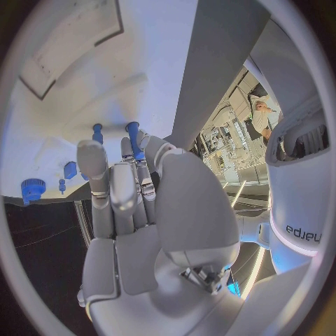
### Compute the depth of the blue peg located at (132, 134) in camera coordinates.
Approximately 128 mm.

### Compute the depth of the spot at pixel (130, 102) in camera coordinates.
Approximately 99 mm.

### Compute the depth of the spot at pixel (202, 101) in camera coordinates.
Approximately 178 mm.

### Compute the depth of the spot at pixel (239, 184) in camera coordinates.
Approximately 3263 mm.

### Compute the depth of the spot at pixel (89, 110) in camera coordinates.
Approximately 73 mm.

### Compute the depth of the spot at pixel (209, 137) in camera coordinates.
Approximately 3499 mm.

